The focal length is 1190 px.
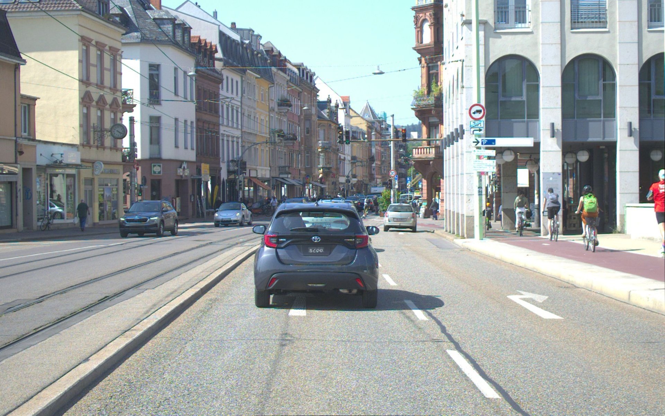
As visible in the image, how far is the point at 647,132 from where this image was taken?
44.0m

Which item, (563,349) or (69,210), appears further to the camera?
(69,210)

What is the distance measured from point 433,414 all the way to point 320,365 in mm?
2563

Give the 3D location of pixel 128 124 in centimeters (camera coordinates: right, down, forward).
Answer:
(-1162, -451, 6840)

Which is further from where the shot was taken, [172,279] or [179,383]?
[172,279]

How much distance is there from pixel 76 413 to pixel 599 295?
12.5 metres

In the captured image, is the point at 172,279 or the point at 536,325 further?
the point at 172,279

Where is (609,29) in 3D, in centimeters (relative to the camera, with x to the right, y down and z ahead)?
(1039, -644, 4416)

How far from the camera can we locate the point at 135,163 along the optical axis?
74.3 metres

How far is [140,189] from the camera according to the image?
77.9 m

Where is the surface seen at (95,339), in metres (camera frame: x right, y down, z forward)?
(-2.43, 1.40, 12.28)

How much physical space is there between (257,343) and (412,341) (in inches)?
67.6

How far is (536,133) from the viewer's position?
4455 cm

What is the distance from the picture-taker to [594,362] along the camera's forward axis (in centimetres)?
1137

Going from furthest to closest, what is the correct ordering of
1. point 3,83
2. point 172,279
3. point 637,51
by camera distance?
point 3,83 > point 637,51 > point 172,279

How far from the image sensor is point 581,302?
18125 mm

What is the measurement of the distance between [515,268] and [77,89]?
4426 cm

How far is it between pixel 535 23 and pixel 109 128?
32.4 metres

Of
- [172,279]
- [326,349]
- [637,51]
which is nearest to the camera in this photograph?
[326,349]

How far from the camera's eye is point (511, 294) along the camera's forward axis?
1964 cm

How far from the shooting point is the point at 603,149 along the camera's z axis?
5329cm

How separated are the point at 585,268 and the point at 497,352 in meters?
11.5

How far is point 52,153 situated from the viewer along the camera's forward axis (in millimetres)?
60587
